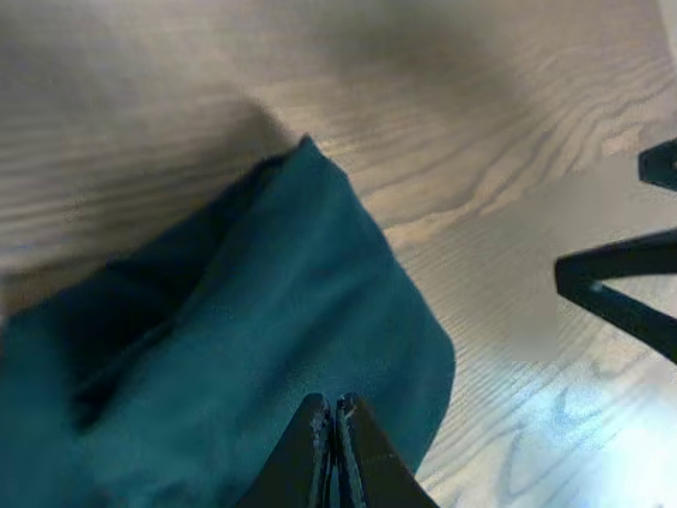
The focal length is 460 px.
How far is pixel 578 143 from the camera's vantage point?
0.488m

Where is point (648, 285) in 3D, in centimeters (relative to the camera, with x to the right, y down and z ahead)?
(37.0, 3.8, 54.5)

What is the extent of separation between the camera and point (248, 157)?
0.267 meters

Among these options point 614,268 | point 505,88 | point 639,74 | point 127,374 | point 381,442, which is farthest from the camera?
point 639,74

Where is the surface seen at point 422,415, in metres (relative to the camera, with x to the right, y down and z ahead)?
(0.041, 0.079, 0.223)

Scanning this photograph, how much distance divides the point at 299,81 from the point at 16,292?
19.7 cm

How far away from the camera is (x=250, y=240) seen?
192 mm

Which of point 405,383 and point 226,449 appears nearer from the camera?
point 226,449

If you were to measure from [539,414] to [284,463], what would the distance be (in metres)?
0.401

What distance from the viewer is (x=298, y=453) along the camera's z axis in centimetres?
6.8

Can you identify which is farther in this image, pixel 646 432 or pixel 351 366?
pixel 646 432

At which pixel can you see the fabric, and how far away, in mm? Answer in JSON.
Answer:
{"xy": [205, 367], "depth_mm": 171}

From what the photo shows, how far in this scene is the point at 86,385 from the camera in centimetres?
17.6

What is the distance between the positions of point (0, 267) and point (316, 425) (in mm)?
186

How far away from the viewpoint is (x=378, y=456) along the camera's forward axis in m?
0.067

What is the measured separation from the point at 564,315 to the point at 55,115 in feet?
1.428

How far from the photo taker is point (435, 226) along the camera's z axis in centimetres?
35.0

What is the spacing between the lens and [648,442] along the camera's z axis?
0.511 meters
